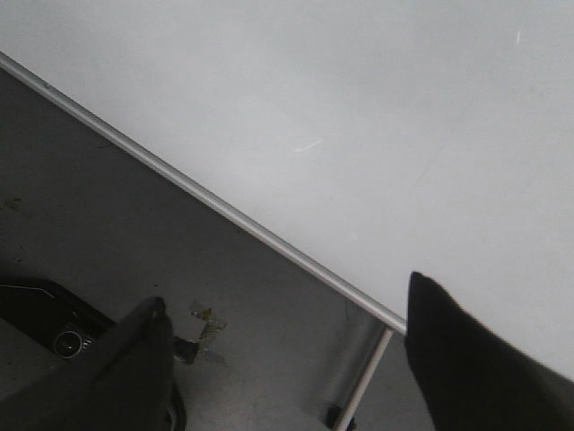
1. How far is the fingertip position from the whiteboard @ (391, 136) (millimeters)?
263 millimeters
